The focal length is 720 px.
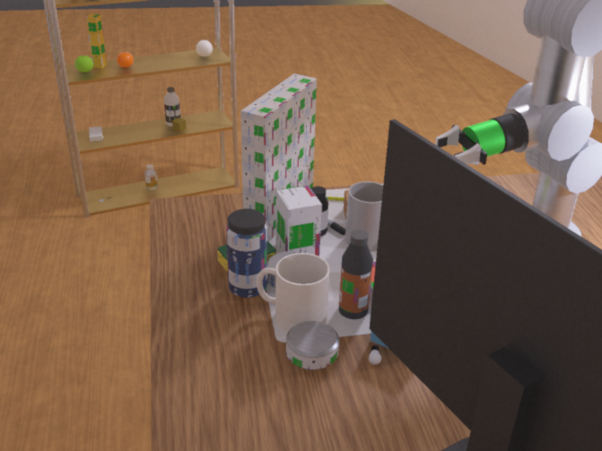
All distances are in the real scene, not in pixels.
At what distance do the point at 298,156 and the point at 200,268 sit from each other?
30.2cm

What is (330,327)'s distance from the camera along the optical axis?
3.851 feet

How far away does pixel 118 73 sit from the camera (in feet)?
9.21

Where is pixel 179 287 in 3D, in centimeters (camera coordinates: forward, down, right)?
(131.2, 11.2, -21.8)

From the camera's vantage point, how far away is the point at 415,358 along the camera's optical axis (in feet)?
3.13

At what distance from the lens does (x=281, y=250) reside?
4.597 ft

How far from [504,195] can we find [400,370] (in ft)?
1.63

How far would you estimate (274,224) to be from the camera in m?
1.44

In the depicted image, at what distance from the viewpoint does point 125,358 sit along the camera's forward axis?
92.24 inches

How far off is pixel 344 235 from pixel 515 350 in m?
0.72

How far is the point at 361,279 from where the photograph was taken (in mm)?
1198

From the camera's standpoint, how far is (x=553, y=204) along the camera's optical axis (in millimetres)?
1368

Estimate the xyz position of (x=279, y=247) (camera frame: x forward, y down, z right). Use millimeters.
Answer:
(1410, 42, -42)

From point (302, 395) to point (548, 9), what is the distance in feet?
2.38

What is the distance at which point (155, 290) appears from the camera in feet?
4.27

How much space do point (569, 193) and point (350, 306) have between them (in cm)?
48.4

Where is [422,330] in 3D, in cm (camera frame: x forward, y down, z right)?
(92.2, 13.5, 15.6)

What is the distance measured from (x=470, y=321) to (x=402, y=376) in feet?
1.09
